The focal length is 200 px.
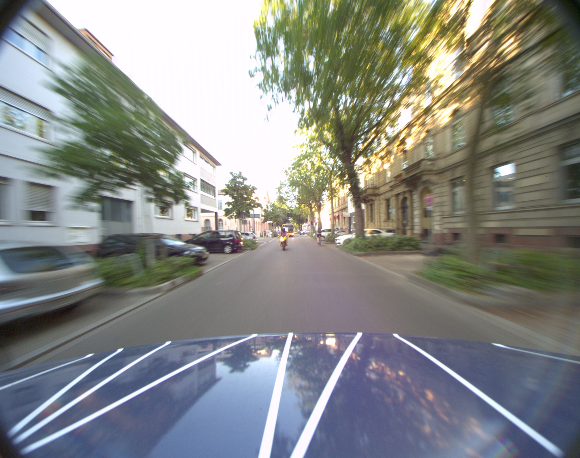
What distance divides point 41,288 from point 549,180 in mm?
14522

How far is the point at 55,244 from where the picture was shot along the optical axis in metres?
8.75

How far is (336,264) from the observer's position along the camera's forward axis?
356 inches

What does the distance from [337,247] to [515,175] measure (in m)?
10.0

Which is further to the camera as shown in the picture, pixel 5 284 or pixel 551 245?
pixel 551 245

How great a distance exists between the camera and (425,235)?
49.7 ft

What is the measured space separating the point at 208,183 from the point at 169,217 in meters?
9.25

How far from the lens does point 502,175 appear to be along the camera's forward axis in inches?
411

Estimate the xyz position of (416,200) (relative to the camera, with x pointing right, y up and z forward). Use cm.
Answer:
(956, 233, 1556)

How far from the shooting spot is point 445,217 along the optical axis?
41.9ft

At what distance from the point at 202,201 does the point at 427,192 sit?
21629mm

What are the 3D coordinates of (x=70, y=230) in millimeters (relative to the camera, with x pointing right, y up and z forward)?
(-10077, 36, 9302)

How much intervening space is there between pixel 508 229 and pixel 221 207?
37.8m

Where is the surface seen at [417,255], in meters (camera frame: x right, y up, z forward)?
(6.45, -1.22, 10.41)

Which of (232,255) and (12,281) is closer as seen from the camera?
(12,281)

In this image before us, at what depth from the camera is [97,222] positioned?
10.7 meters

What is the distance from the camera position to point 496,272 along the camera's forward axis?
4.31m

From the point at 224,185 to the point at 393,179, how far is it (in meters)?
15.9

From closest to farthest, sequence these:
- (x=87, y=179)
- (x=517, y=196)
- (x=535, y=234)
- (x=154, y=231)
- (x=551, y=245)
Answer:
(x=87, y=179)
(x=551, y=245)
(x=535, y=234)
(x=517, y=196)
(x=154, y=231)

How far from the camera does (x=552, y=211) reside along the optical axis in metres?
7.52

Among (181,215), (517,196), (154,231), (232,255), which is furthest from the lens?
(181,215)

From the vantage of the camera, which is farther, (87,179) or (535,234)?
(535,234)

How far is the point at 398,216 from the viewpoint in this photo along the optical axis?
18513 mm
